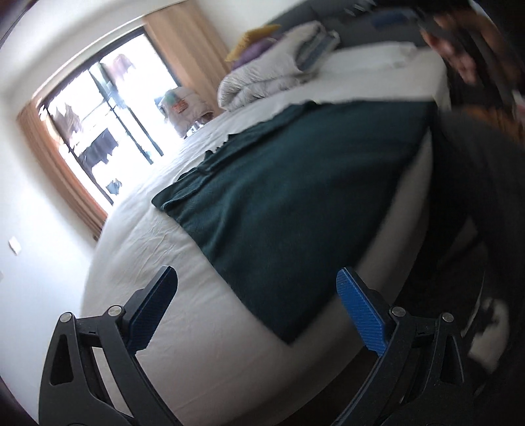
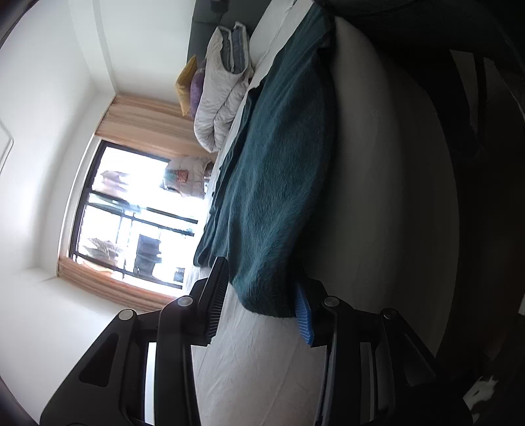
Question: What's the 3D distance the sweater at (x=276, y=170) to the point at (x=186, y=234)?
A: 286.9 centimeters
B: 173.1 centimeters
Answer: A

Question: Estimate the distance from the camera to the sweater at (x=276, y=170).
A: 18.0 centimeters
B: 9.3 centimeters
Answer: A

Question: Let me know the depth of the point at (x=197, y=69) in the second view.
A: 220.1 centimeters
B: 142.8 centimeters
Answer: B

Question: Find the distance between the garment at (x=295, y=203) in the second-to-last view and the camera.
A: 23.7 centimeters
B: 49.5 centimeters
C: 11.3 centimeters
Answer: A

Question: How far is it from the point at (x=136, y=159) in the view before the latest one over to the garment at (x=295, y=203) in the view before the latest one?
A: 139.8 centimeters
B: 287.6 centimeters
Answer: B

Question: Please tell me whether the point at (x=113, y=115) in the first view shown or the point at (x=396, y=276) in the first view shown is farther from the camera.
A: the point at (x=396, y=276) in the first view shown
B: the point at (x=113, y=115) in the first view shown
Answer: B

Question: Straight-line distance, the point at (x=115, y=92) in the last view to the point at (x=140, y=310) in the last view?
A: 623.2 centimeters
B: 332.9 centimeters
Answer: B

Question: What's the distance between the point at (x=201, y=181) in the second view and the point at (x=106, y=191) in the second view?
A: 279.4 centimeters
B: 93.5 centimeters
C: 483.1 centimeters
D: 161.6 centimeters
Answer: D

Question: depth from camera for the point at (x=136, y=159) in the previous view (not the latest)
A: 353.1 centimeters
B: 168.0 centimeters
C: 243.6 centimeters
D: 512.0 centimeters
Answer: C

